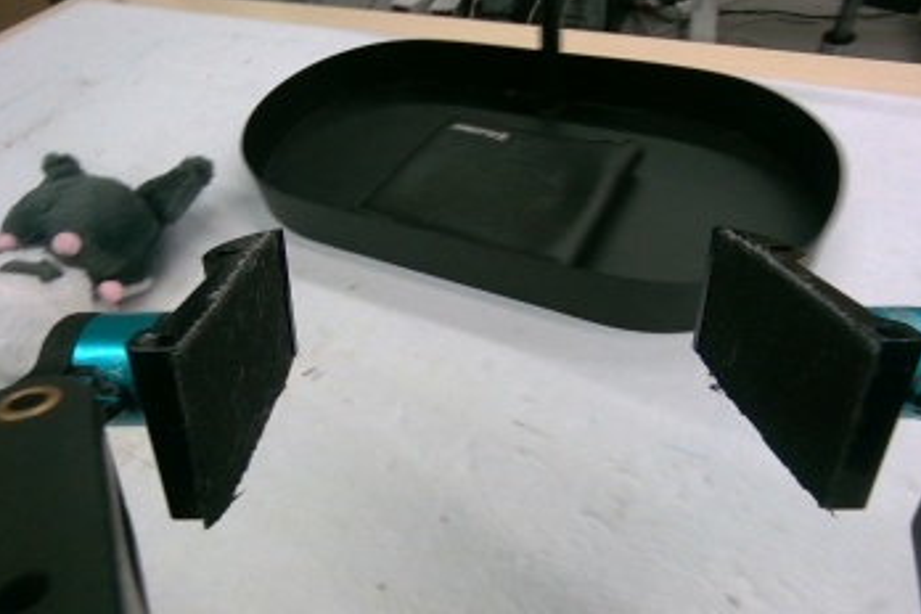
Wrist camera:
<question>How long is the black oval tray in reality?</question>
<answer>29.0 cm</answer>
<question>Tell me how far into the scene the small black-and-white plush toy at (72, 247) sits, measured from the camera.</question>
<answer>23.8 cm</answer>
